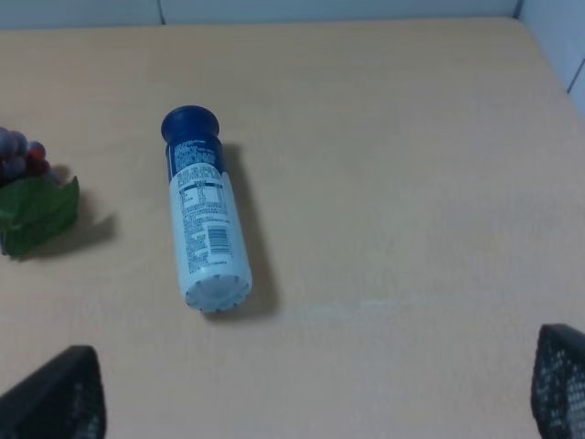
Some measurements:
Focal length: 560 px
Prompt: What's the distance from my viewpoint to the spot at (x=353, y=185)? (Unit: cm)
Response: 49.3 centimeters

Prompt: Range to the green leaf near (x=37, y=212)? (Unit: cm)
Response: 41.1 centimeters

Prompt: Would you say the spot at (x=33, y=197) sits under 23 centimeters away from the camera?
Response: No

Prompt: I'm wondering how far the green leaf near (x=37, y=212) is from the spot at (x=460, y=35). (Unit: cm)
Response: 49.5 centimeters

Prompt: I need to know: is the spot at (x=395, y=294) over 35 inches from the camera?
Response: No

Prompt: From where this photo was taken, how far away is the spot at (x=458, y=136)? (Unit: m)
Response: 0.536 meters

